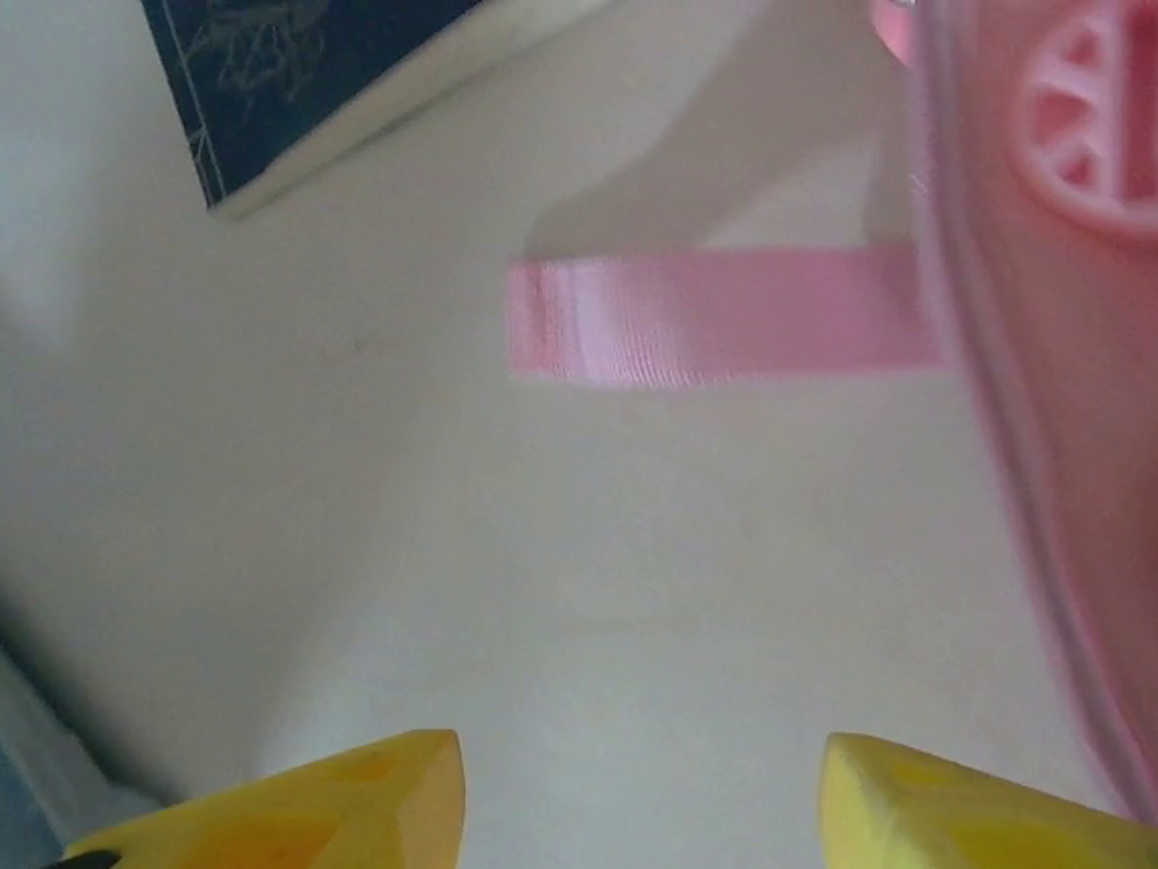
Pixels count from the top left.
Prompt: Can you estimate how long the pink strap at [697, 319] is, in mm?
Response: Somewhere around 88 mm.

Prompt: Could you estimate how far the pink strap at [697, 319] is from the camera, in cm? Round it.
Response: It's roughly 17 cm from the lens.

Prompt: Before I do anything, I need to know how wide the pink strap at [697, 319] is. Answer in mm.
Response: 26 mm or so.

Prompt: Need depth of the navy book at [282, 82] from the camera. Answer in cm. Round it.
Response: Depth: 19 cm.

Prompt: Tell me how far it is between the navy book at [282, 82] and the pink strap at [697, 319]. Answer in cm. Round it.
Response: 12 cm

